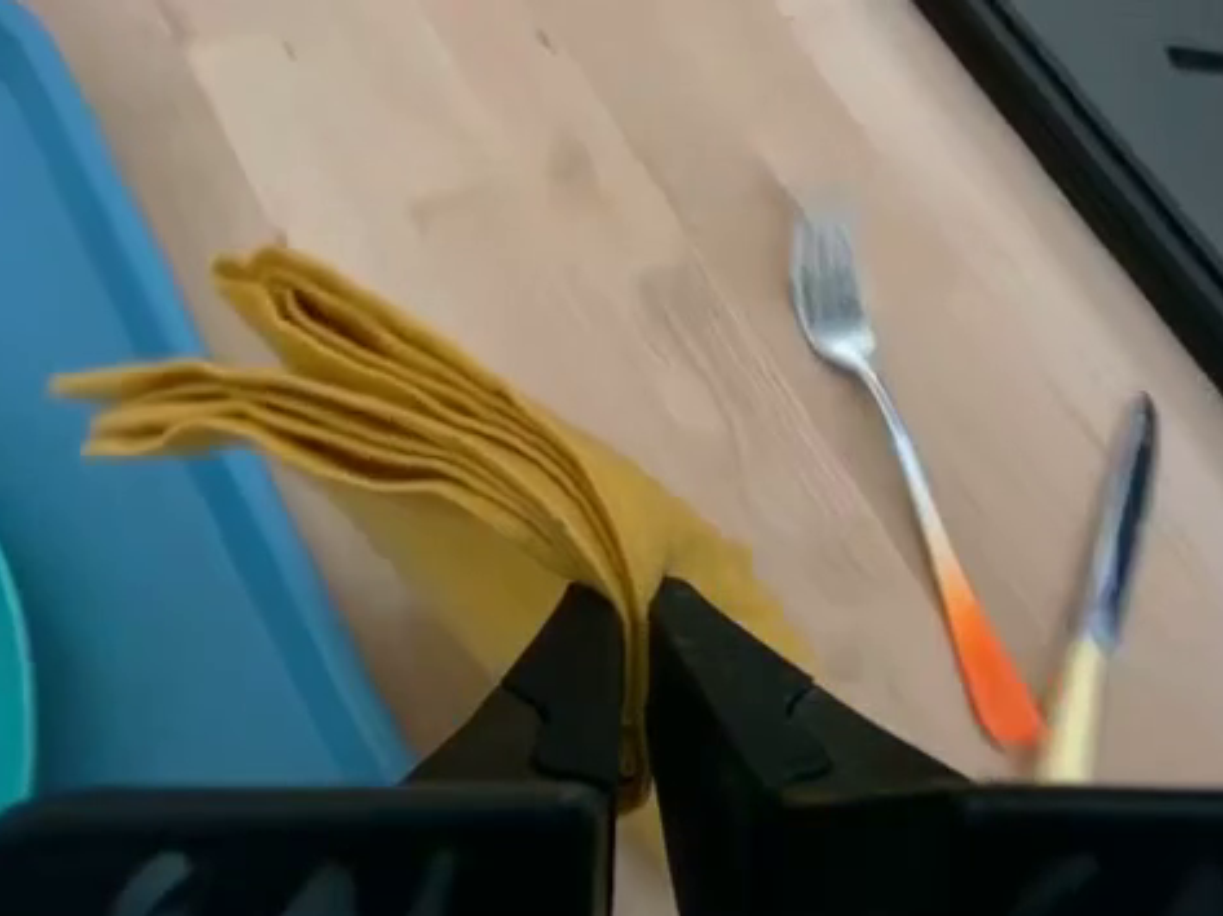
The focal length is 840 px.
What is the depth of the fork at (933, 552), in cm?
30.0
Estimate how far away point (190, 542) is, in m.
0.257
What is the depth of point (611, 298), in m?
0.305
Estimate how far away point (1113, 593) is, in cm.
29.1
